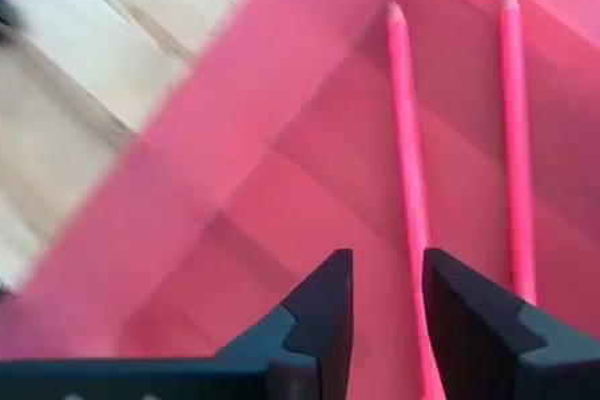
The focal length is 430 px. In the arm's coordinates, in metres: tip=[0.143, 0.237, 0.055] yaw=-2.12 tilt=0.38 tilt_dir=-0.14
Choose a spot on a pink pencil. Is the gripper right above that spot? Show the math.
Pink pencil: pixel (409, 179)
Spot straight below the gripper: (405, 236)
Gap right in the picture ≈ 0.003 m
Gap up in the picture ≈ 0.023 m
Picture right, in the arm's axes = (cos(yaw), sin(yaw)) = (cos(-2.12), sin(-2.12)) = (-0.522, -0.853)
Picture up, in the arm's axes = (-sin(yaw), cos(yaw)) = (0.853, -0.522)
Move = gap right × picture right + gap up × picture up = 0.003 × (-0.522, -0.853) + 0.023 × (0.853, -0.522) = (0.018, -0.015) m
New position = tip + move = (0.143, 0.237) + (0.018, -0.015) = (0.161, 0.222) m
Length of the move = √(0.018² + (-0.015)²) = 0.023 m
Lined up (within 0.02 m)? 0.023 ≥ 0.02, so no
